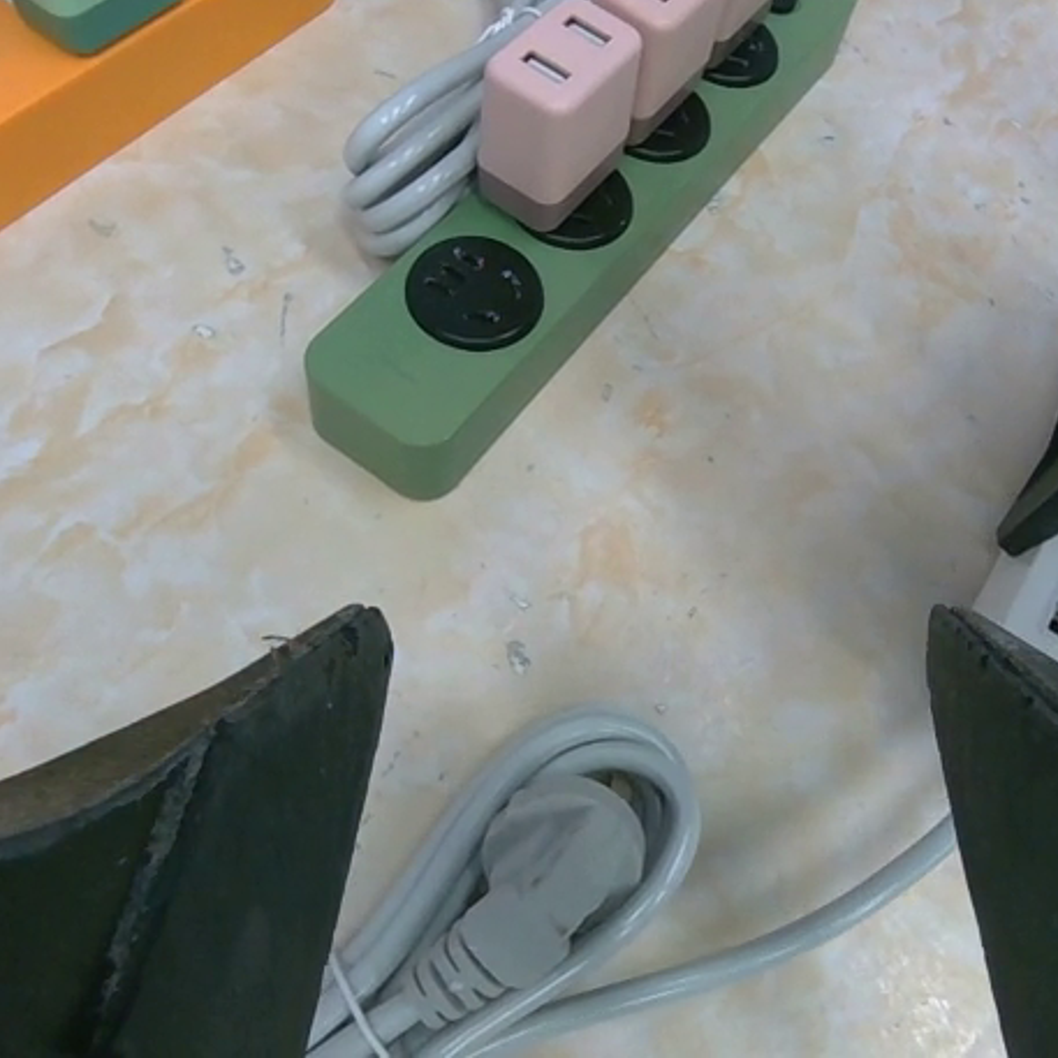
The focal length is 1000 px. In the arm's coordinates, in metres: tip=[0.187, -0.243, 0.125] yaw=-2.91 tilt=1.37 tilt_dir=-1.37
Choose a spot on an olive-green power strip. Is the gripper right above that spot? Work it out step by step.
Olive-green power strip: pixel (457, 334)
Where the gripper would land: (582, 774)
Offset right in the picture ≈ -0.040 m
Offset up in the picture ≈ 0.107 m
Picture right, in the arm's axes = (cos(yaw), sin(yaw)) = (cos(-2.91), sin(-2.91)) = (-0.973, -0.230)
Picture up, in the arm's axes = (-sin(yaw), cos(yaw)) = (0.230, -0.973)
Move = offset right * picture right + offset up * picture up = -0.040 * (-0.973, -0.230) + 0.107 * (0.230, -0.973) = (0.064, -0.095) m
Goal = tip + move = (0.187, -0.243) + (0.064, -0.095) = (0.251, -0.338) m
Length of the move = sqrt(0.064^2 + (-0.095)^2) = 0.115 m
Lined up (within 0.02 m)? 0.115 >= 0.02, so no
